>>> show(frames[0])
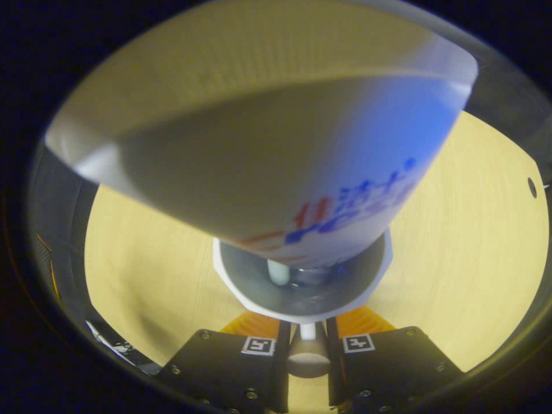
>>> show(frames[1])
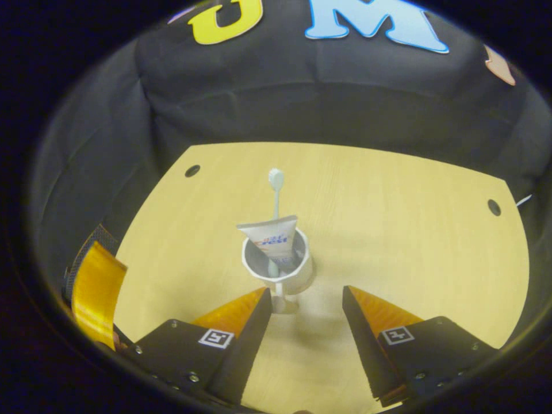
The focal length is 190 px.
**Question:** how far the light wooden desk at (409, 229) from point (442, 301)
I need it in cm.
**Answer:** 17.6 centimetres

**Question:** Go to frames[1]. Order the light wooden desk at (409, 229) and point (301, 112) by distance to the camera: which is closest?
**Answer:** the light wooden desk at (409, 229)

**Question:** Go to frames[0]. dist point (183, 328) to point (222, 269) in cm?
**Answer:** 19.5 centimetres

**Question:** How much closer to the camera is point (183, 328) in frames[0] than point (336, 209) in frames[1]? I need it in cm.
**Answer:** 18.1 centimetres

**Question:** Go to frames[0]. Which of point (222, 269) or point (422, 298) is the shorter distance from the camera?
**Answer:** point (222, 269)

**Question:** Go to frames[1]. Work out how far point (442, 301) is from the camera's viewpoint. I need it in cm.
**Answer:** 17.4 centimetres

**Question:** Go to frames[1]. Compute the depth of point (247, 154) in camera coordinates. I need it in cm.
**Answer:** 51.0 centimetres

